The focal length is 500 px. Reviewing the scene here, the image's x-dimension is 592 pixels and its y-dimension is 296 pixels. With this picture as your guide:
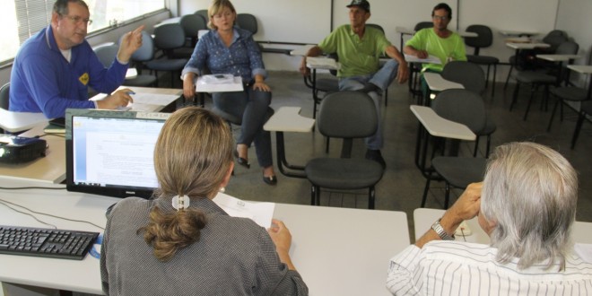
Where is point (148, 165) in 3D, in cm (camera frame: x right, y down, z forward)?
(-55, 6, 184)

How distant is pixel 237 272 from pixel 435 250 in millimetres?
526

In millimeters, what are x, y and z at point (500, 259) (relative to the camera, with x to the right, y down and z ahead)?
(495, 271, 1208)

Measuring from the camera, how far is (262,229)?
1.21 metres

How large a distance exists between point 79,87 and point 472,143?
11.7 feet

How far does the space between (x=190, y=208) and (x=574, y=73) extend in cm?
671

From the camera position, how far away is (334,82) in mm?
5195

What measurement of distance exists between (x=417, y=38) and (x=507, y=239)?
14.0 ft

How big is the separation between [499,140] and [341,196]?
221 centimetres

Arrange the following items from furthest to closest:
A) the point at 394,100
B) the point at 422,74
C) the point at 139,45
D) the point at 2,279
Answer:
the point at 394,100 > the point at 422,74 > the point at 139,45 > the point at 2,279

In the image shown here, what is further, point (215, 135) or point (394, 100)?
point (394, 100)

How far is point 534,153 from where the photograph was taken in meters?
1.21

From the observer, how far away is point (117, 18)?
605 cm

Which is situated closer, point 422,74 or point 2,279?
point 2,279

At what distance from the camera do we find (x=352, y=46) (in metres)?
4.57

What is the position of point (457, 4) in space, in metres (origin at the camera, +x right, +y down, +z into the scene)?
(2.39, -2.12, 7.35)

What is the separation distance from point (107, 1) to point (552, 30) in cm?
606

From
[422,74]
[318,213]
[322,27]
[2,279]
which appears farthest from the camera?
[322,27]

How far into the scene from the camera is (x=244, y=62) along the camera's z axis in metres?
3.97

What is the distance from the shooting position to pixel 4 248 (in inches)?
65.2

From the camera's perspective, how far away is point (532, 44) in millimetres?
6496

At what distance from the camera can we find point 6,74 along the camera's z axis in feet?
12.8
